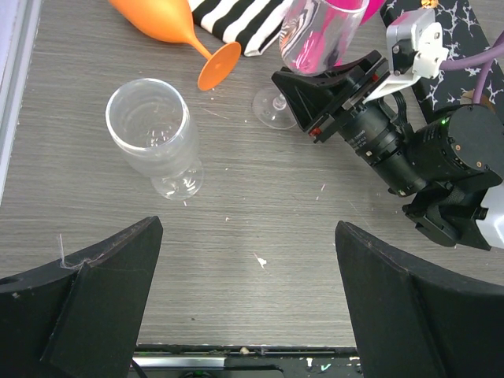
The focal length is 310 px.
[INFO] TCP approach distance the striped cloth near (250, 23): 38 cm
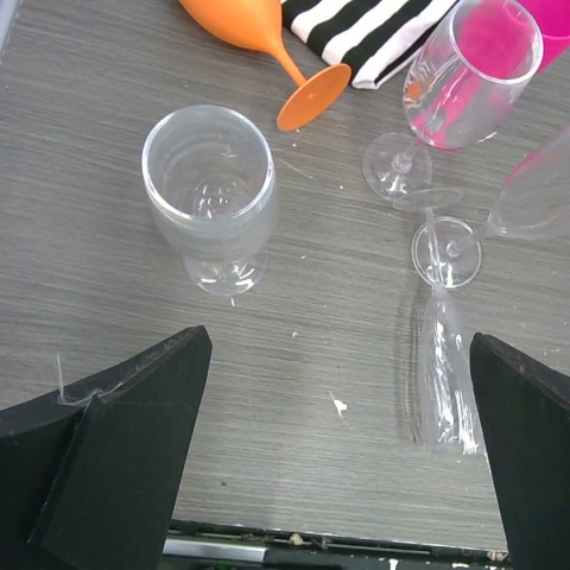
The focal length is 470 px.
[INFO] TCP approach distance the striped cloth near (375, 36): 37 cm
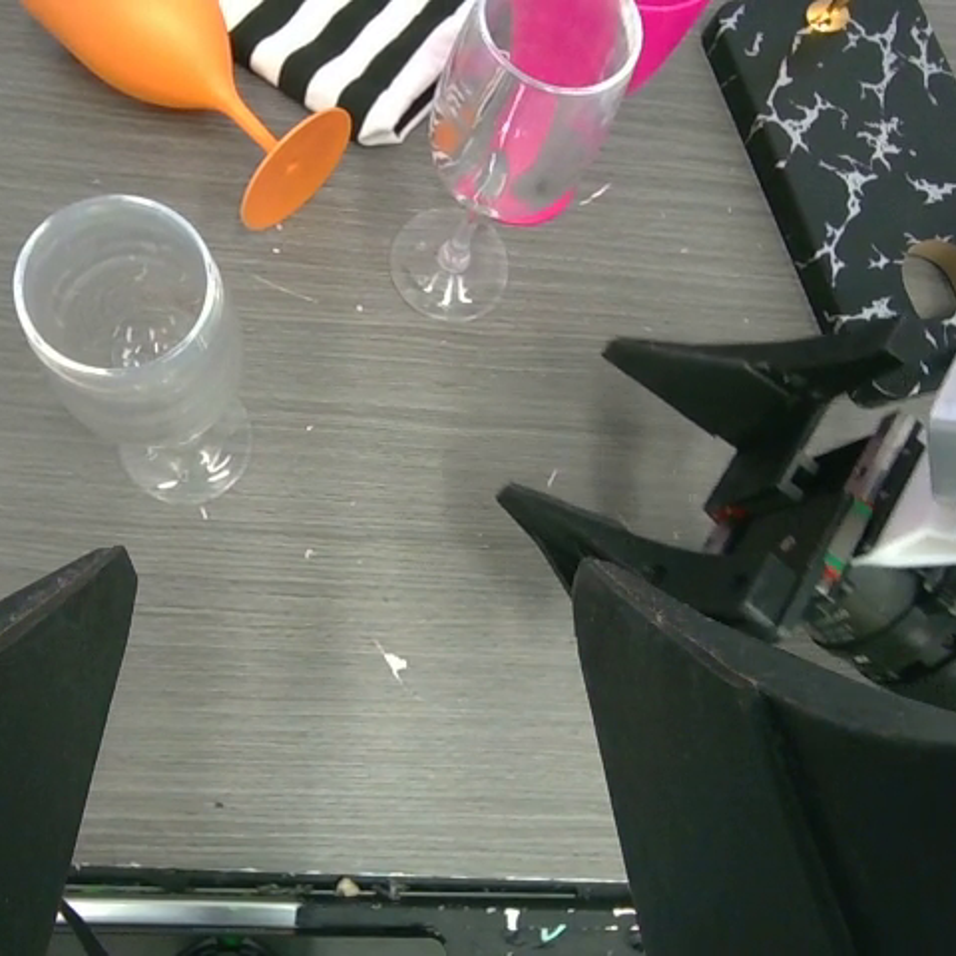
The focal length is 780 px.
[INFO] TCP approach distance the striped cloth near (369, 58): 38 cm
